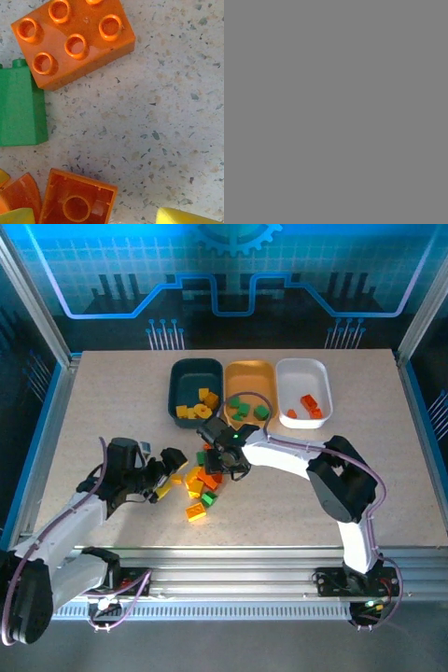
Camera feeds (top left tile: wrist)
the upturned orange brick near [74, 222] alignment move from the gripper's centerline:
9 millimetres to the left; 10 millimetres down.
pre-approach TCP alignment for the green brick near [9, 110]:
42 millimetres to the left; 37 millimetres up.
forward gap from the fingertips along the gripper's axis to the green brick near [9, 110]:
34 millimetres.
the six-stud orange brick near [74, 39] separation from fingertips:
76 millimetres.
